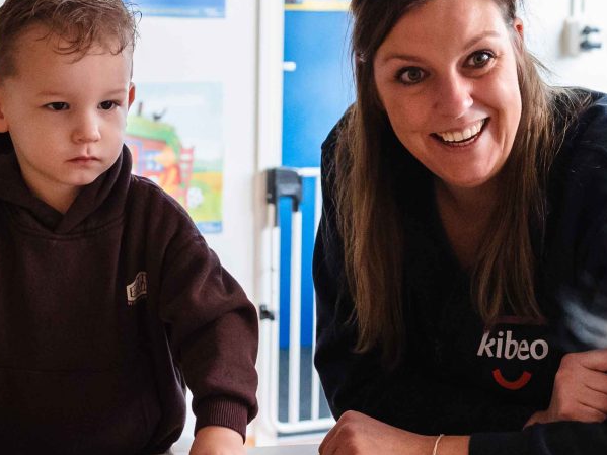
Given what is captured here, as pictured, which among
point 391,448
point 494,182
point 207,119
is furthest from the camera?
point 207,119

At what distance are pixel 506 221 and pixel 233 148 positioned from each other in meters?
2.10

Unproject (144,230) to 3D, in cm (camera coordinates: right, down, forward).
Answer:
(-20, 0, 152)

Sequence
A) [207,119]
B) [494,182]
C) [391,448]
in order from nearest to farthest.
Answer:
[391,448] < [494,182] < [207,119]

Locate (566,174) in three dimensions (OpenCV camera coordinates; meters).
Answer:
(0.31, -0.06, 1.44)

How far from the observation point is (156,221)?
4.96 feet

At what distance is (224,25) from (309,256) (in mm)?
826

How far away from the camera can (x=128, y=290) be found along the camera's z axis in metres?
1.51

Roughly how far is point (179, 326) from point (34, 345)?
0.60ft

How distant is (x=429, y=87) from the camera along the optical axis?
146 cm

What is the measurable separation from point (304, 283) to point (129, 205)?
2334mm

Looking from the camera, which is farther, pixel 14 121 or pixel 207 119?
pixel 207 119

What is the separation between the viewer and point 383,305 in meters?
1.51

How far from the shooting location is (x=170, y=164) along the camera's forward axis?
343cm

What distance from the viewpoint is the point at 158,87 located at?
3.38 metres

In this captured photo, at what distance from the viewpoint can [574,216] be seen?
1.40 m

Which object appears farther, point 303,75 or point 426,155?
point 303,75

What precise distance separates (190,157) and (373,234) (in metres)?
1.96

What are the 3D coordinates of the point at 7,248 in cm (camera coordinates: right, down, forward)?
(-36, 3, 150)

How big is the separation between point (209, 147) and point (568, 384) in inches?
89.1

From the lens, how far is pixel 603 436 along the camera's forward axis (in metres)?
1.25

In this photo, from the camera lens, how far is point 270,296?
3541 mm

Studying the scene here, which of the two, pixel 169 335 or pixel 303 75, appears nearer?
pixel 169 335
